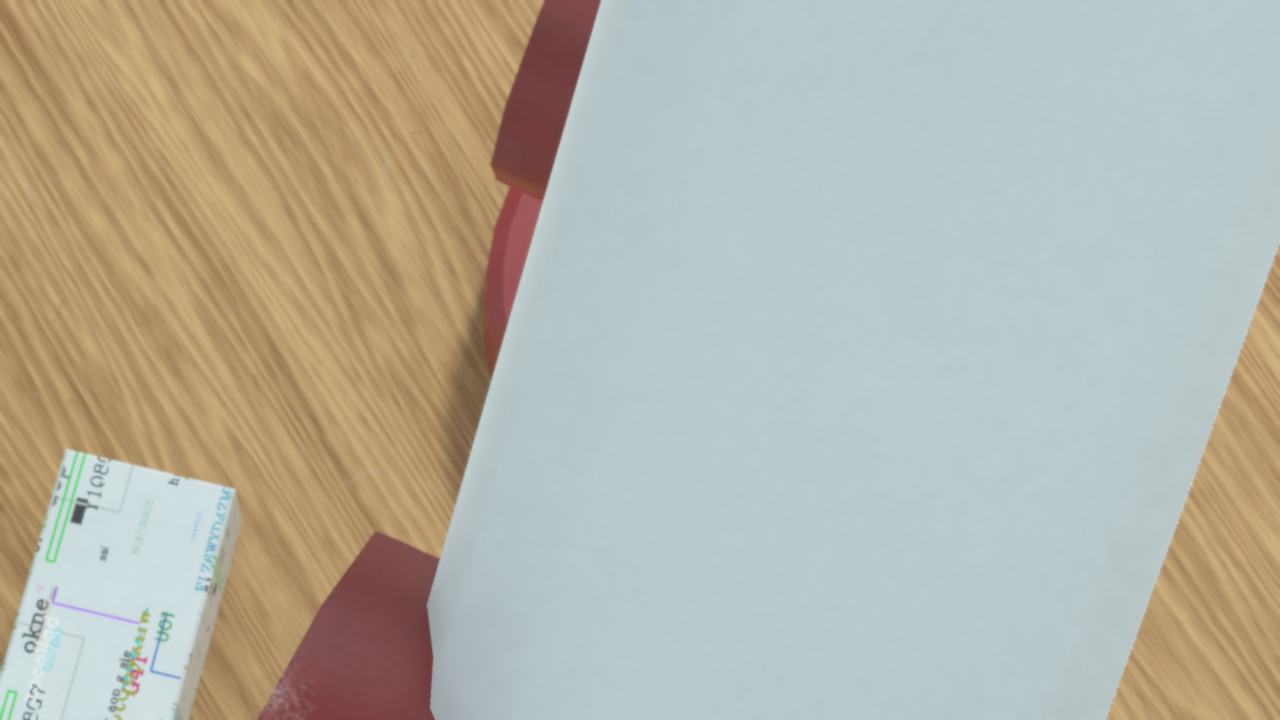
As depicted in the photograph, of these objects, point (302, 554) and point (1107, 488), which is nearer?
point (1107, 488)

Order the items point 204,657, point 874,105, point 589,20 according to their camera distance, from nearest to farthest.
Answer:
point 874,105
point 589,20
point 204,657

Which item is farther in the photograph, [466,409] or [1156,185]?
[466,409]

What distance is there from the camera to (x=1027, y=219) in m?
0.281

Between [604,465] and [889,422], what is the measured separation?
0.030 meters

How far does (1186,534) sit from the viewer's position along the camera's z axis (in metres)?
0.797

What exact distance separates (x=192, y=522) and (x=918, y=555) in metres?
0.467

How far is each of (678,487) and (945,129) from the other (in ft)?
0.146

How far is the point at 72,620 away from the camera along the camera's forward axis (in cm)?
72.9

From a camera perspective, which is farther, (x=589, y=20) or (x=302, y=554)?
(x=302, y=554)

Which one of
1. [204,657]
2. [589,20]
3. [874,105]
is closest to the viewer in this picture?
[874,105]

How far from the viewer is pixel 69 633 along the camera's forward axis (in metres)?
0.728

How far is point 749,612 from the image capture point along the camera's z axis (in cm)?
29.4

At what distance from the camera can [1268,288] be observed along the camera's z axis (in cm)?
81.9

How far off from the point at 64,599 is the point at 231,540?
0.049 metres

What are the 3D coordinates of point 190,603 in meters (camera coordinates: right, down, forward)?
(-0.109, 0.059, 0.732)

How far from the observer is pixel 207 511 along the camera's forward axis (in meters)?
0.739

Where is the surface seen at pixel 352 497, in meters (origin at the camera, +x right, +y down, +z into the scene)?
(-0.075, 0.036, 0.781)

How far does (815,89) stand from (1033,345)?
3.2 cm

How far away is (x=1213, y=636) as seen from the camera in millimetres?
790

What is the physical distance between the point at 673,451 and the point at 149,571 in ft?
1.501

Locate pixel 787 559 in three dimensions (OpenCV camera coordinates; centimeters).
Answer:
(1.4, 1.9, 29.2)

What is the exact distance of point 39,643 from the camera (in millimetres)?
726
